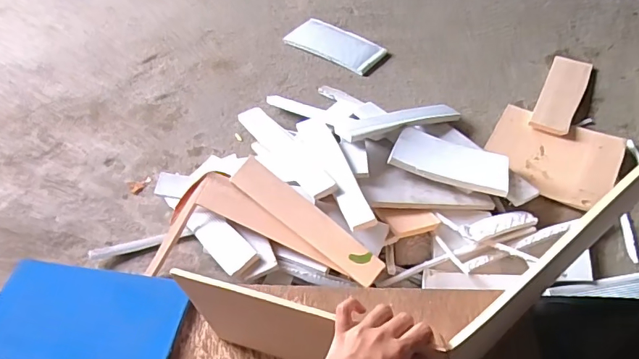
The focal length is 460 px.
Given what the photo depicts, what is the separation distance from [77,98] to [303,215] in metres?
0.71

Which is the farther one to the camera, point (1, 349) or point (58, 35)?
point (58, 35)

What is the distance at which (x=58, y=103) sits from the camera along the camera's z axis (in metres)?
1.08

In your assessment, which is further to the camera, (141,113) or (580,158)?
(141,113)

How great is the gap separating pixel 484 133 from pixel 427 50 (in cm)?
30.8

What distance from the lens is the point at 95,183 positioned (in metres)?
0.92

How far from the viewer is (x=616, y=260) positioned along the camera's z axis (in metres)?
0.74

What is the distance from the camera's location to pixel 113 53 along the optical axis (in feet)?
3.95

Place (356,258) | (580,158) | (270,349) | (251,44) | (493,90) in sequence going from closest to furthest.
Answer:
(270,349), (356,258), (580,158), (493,90), (251,44)

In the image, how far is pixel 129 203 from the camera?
0.88 m

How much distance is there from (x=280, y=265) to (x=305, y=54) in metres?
0.61

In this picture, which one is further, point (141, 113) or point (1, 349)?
point (141, 113)

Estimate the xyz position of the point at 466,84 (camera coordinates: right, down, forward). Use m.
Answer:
(0.332, -0.215, 1.049)

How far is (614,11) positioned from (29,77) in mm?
1491

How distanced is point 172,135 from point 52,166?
0.809ft

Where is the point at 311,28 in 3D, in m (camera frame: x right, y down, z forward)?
(-0.022, -0.390, 1.197)

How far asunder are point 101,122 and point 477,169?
0.81 metres

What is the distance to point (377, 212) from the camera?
2.481 ft

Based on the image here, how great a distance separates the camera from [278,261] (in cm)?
73.5

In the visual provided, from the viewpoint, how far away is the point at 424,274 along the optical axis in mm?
692

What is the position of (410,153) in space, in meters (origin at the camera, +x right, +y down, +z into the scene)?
(0.161, -0.046, 0.821)

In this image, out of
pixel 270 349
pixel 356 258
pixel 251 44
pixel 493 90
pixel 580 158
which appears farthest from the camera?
pixel 251 44

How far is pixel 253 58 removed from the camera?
114.9 centimetres
